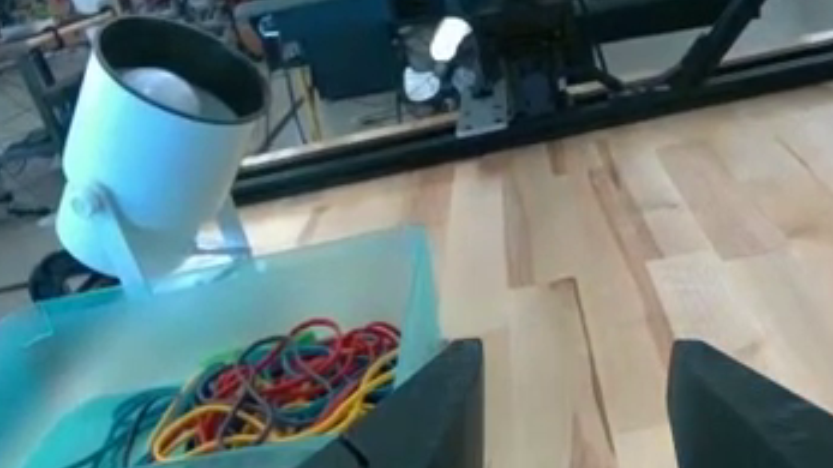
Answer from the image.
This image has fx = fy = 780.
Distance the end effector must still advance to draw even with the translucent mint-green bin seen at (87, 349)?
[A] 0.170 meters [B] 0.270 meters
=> [B]
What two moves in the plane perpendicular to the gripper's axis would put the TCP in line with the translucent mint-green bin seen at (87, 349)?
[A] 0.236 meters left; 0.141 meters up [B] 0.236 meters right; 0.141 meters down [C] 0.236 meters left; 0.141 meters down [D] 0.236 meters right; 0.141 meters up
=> [C]
